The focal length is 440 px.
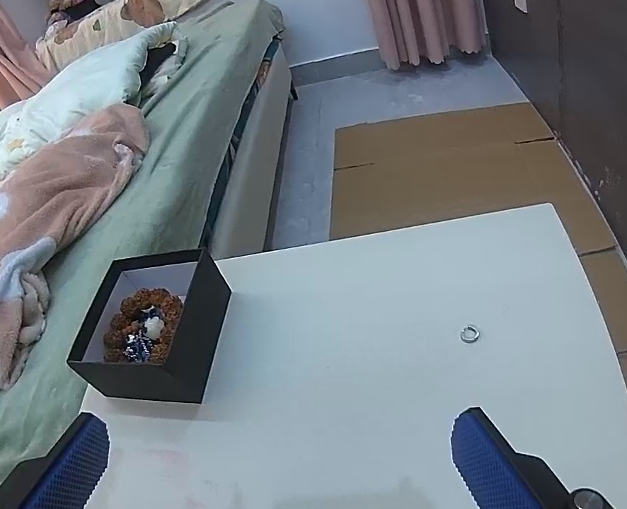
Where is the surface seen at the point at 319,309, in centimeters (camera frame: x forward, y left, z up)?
(36.6, -0.5, -4.7)

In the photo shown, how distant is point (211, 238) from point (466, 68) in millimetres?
1371

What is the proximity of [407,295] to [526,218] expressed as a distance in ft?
0.455

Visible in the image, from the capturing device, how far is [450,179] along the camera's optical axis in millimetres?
1139

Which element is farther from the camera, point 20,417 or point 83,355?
point 20,417

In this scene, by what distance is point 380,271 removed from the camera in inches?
14.81

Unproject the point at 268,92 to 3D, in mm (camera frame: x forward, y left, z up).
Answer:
(1268, 130, 497)

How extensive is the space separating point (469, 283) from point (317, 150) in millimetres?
1149

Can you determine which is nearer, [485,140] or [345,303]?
[345,303]

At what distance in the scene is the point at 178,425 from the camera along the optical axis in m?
0.319

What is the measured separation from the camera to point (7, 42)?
1.543 metres

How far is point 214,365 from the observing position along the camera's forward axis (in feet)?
1.158

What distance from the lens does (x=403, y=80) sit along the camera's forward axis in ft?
5.364

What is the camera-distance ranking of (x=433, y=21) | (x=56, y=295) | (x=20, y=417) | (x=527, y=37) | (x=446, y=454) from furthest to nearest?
(x=433, y=21) → (x=527, y=37) → (x=56, y=295) → (x=20, y=417) → (x=446, y=454)

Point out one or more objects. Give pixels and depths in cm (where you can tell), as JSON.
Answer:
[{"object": "ring", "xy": [472, 332]}, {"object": "box", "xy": [173, 377], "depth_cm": 29.9}]

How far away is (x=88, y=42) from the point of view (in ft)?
5.417

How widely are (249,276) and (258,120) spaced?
794 millimetres

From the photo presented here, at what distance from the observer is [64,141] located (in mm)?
649
